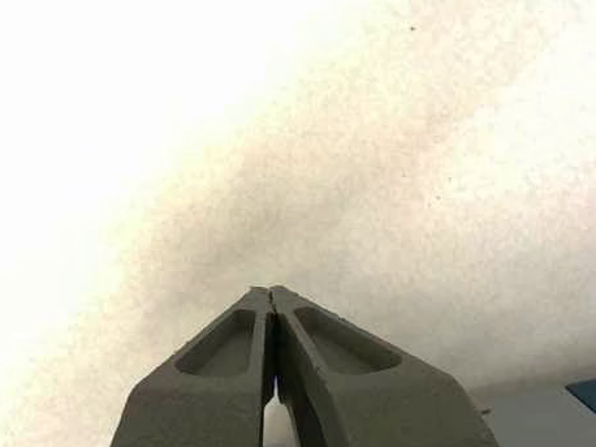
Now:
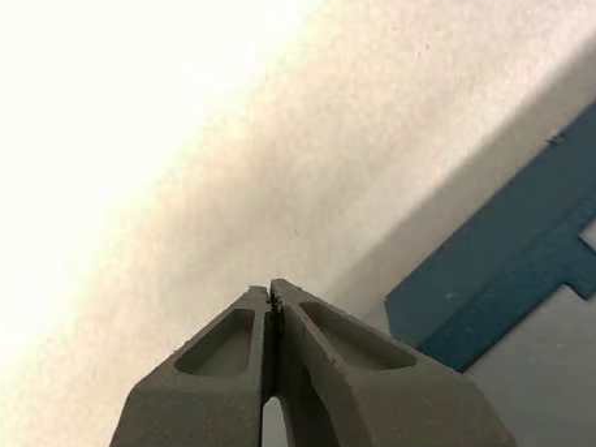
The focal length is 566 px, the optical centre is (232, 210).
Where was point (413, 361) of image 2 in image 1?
on the gripper
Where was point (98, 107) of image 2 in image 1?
[104, 248]
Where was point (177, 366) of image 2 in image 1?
on the gripper
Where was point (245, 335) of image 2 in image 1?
on the gripper
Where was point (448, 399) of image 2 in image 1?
on the gripper
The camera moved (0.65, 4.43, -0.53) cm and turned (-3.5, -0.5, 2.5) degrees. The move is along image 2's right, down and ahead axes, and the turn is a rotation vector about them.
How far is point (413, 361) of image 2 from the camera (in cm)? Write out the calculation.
Same point in image 1: it moves with the camera, so can't triangulate
Depth ~ 9.1 cm
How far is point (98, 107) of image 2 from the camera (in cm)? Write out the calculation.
Same point in image 1: (104, 248)
Lens distortion: small
Corrected for the turn = (104, 248) rotated by (3.5, 0.5, -2.5) degrees = (111, 219)
Shift in y = 219 - 107 = 112 px
Pixels from centre = 219 - 210 = 9 px
Depth = (focal length * move down - pixels from centre * move ahead) / shift = (566 * 4.43 - 9 * (-0.53)) / 112 = (2507.38 - (-4.77)) / 112 = 2512.15 / 112 = 22.4 cm
